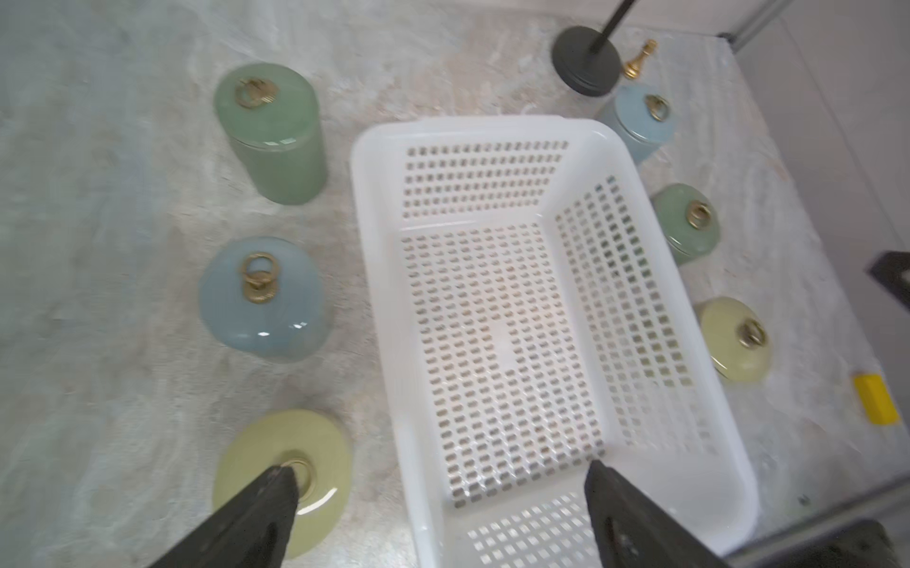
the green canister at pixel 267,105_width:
2.9 inches.
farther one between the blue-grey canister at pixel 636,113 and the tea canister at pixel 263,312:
The blue-grey canister.
